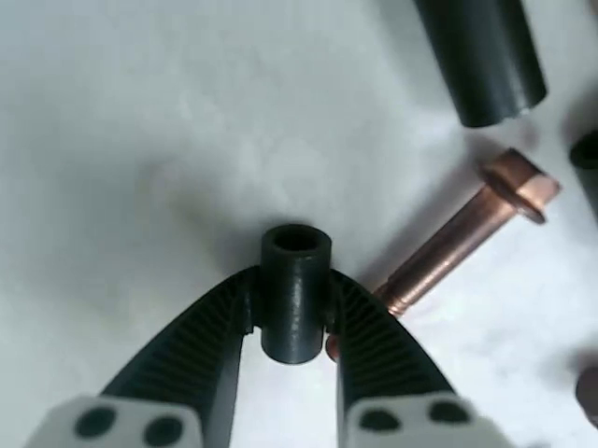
(1) Depth reading at the copper bolt located at (467, 238)?
(A) 13 centimeters
(B) 20 centimeters
Solution: (A) 13 centimeters
(2) For the point at (25, 129) and the point at (72, 259), whose distance to the camera is larger?
(A) the point at (25, 129)
(B) the point at (72, 259)
Solution: (B) the point at (72, 259)
(3) what is distance of the sleeve located at (294, 271) to the camera
(A) 12 centimeters
(B) 6 centimeters
Solution: (A) 12 centimeters
(4) distance from the copper bolt located at (467, 238) to the sleeve located at (294, 271)?
(A) 3 centimeters
(B) 2 centimeters
(C) 5 centimeters
(D) 4 centimeters
Solution: (C) 5 centimeters
(5) What is the distance between the camera and the white table located at (140, 140)?
(A) 14 centimeters
(B) 8 centimeters
(C) 3 centimeters
(D) 4 centimeters
Solution: (A) 14 centimeters
(6) What's the camera's distance to the point at (391, 268)?
(A) 15 centimeters
(B) 7 centimeters
(C) 3 centimeters
(D) 32 centimeters
Solution: (A) 15 centimeters
